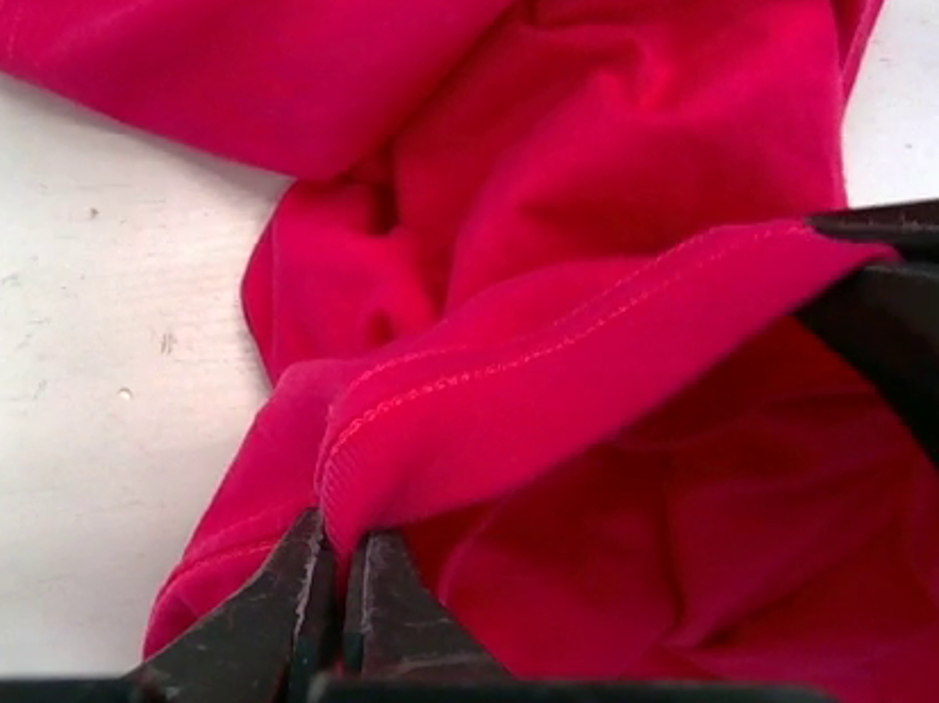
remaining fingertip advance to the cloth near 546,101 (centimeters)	11
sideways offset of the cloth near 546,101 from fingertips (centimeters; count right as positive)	+4
